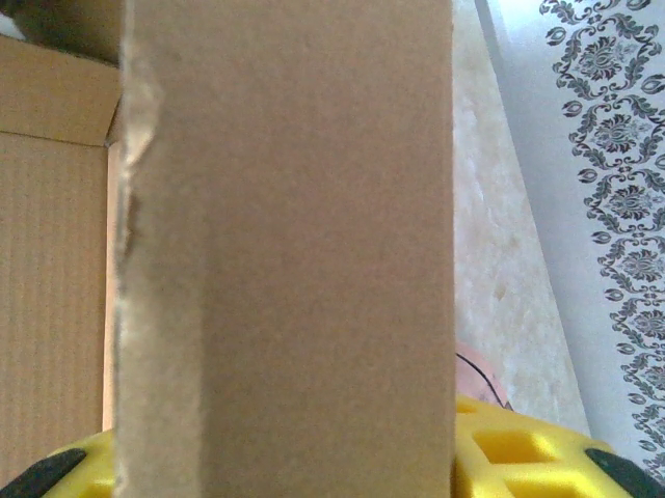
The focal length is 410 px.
| sensor-to-spot at pixel (496,280) distance | 13.2 in |
| sensor-to-spot at pixel (77,230) distance | 6.8 in |
| line length the spot at pixel (609,393) to the spot at pixel (395,197) | 19.3 in |
| Euclidean the spot at pixel (399,411)–the spot at pixel (484,327) | 11.4 in |
| the spot at pixel (395,197)-the spot at pixel (49,158) closer to camera | The spot at pixel (395,197) |
| the spot at pixel (399,411) observed depth | 2.3 in |
| camera proximity the spot at pixel (484,327) vs the spot at pixel (609,393) | The spot at pixel (484,327) |
